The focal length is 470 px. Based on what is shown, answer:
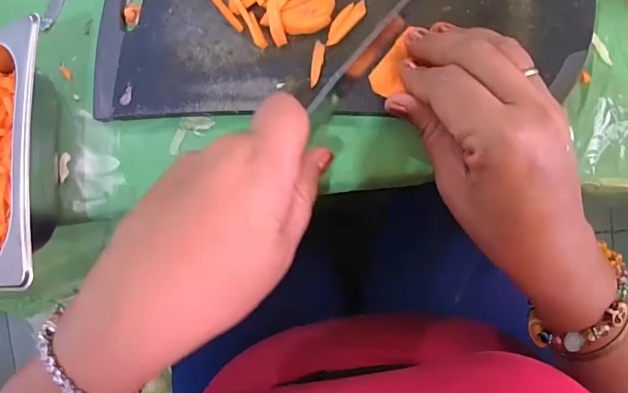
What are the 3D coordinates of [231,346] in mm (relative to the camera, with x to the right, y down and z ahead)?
(-69, 122, 364)

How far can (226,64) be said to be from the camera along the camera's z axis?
0.267m

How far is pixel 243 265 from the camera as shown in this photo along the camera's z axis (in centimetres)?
17.7

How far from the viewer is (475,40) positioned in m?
0.198

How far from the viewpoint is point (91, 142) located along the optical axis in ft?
0.968

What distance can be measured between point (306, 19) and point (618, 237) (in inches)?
37.34

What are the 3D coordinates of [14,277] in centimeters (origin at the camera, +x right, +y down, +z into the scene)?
(-17.4, 4.1, 22.5)

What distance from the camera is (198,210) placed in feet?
0.561

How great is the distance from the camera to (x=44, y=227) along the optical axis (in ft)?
0.922

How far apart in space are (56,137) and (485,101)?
0.275 m

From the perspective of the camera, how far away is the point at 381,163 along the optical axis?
0.845ft

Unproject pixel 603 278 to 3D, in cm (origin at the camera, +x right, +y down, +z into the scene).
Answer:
(16.1, 4.3, 21.9)

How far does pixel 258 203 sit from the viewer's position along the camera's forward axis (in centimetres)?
18.1

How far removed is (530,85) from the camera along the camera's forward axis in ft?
0.605
